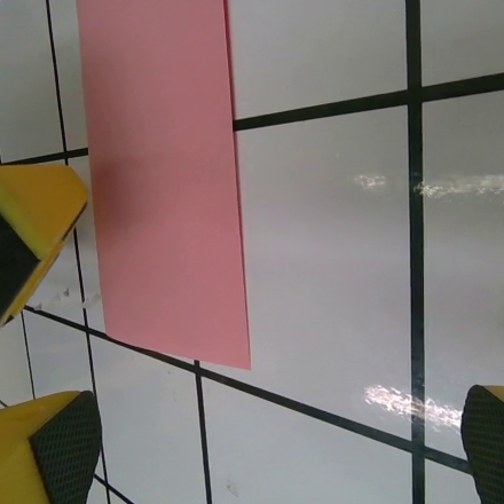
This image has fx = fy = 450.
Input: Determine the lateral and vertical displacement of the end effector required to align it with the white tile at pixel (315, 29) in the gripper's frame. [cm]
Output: I'd say 1.1cm to the right and 7.0cm up.
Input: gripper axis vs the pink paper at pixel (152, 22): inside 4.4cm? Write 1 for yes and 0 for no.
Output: 0
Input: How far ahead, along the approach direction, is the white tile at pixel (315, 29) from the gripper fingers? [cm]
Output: Around 8.0cm to go.
